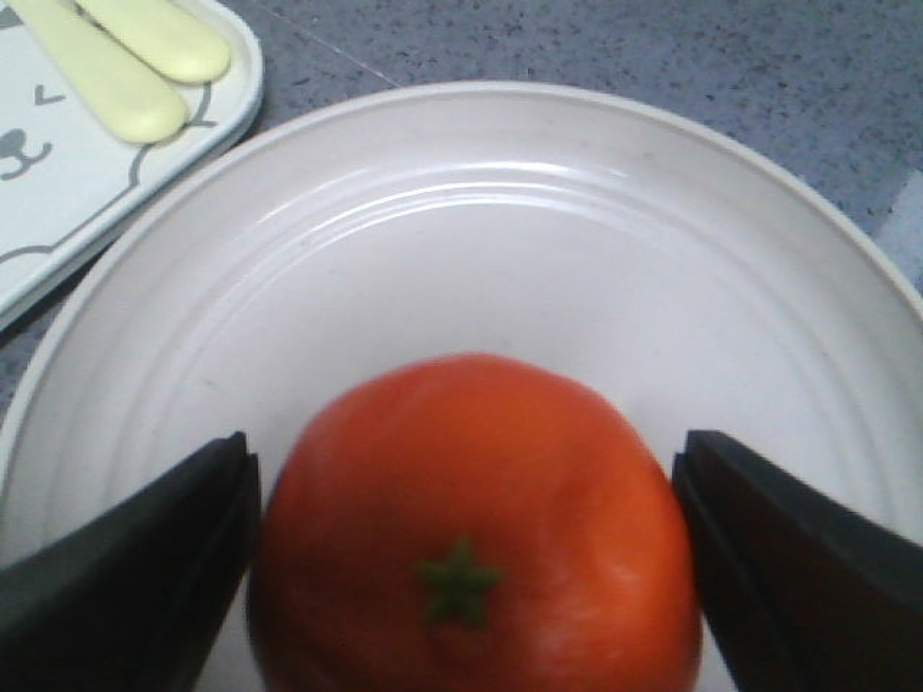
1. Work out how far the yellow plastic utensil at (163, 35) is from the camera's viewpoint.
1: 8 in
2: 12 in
1: 8 in
